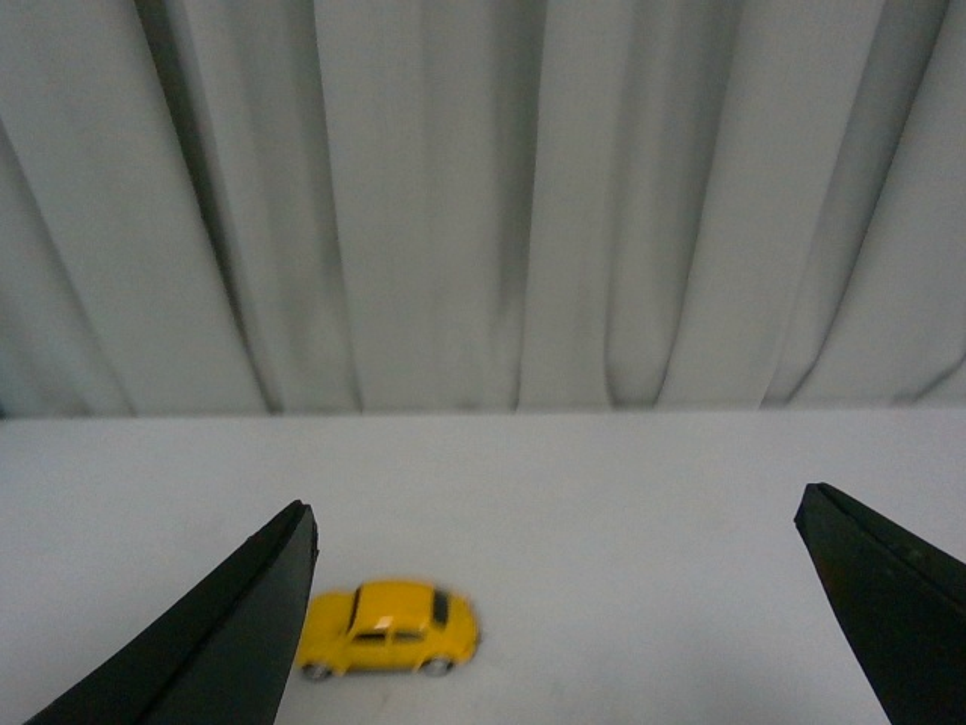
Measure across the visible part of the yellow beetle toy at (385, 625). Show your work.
Physical size ≈ 4.9 cm
Edge pixels: (383, 580), (388, 669)
Size in the image = sqrt((388 - 383)^2 + (669 - 580)^2) = 89 px
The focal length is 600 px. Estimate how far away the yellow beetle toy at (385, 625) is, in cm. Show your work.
Distance from the camera = focal length * physical size / size in the image = 600 * 4.9 / 89 = 33.0 cm
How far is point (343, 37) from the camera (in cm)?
36.4
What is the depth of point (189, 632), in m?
0.072
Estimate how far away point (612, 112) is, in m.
0.379
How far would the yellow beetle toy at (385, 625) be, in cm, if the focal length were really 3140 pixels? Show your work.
Distance from the camera = focal length * physical size / size in the image = 3140 * 4.9 / 89 = 172.9 cm
